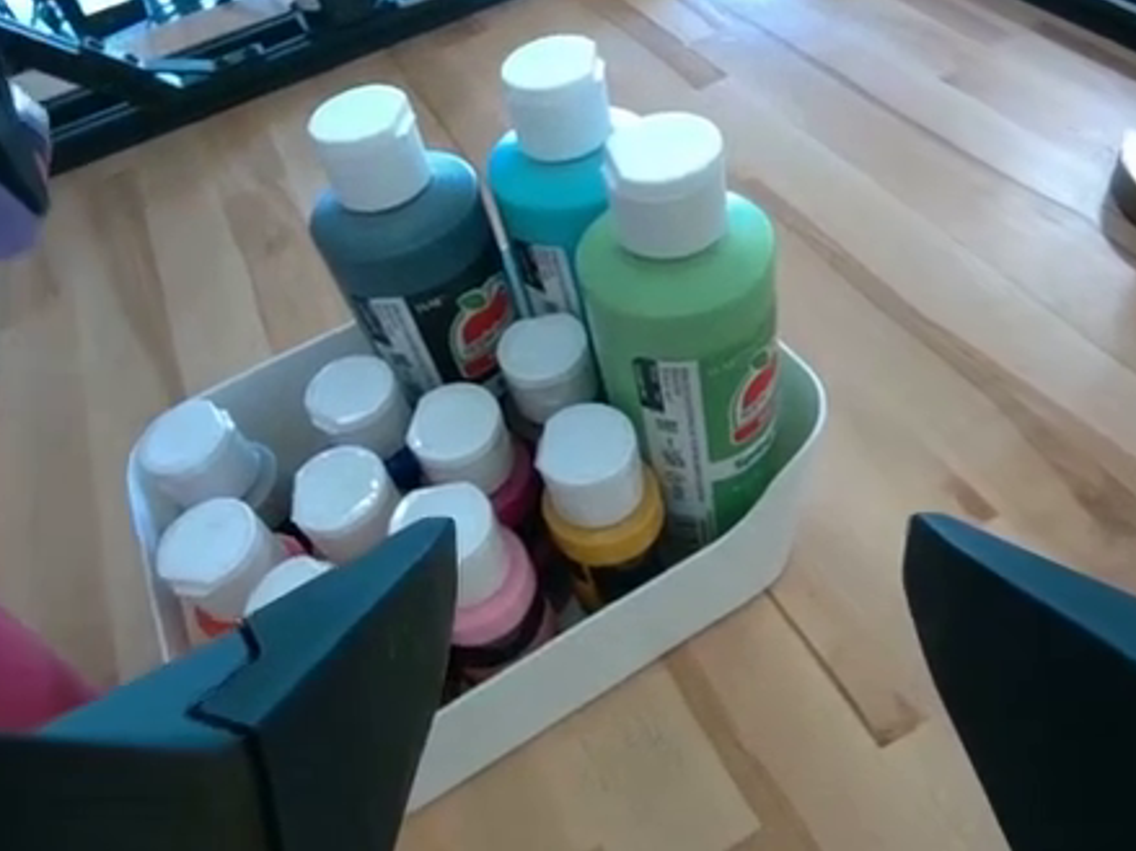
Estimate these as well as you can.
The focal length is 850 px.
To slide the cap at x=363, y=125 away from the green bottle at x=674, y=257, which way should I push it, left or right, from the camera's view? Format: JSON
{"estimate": "left"}

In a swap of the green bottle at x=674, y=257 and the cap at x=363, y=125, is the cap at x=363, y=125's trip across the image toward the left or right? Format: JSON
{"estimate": "right"}

